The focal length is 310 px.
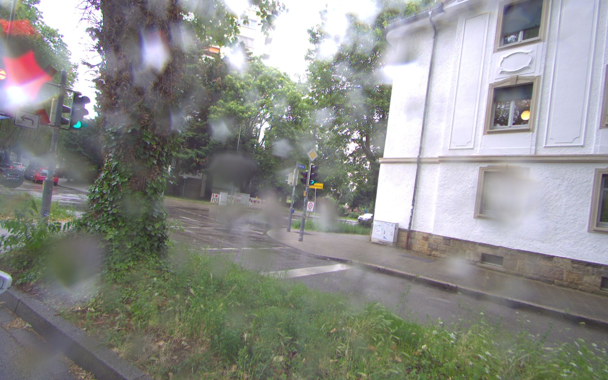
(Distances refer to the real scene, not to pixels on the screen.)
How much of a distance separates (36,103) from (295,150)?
30227 mm

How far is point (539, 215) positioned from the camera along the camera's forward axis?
10089 mm

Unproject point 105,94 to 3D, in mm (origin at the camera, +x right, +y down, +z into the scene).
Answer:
(-20404, -10225, 31872)

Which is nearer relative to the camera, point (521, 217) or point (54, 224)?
point (54, 224)

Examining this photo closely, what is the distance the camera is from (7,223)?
751 cm

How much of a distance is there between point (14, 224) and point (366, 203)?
61.4 meters

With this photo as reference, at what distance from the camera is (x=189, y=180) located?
157 ft

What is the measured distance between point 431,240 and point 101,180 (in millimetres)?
42282

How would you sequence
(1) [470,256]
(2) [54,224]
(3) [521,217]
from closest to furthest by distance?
1. (2) [54,224]
2. (3) [521,217]
3. (1) [470,256]

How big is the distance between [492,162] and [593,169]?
272cm

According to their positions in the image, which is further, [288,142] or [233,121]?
[288,142]

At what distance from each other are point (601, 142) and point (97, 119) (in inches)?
1591

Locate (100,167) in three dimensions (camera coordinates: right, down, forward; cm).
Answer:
(-2765, -403, 4212)

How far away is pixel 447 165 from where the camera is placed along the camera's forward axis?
12340mm

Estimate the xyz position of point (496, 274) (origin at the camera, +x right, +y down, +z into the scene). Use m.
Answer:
(6.29, 2.39, 10.28)

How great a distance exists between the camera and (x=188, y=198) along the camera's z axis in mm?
37622

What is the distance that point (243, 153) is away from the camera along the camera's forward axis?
114 feet

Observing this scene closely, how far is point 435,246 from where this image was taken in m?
12.3

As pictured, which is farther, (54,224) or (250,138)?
(250,138)

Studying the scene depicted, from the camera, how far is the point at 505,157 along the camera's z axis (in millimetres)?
10839

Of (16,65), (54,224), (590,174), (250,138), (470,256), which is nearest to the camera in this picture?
(16,65)

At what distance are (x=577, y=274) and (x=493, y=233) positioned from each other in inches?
96.9

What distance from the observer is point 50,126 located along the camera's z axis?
6741 mm
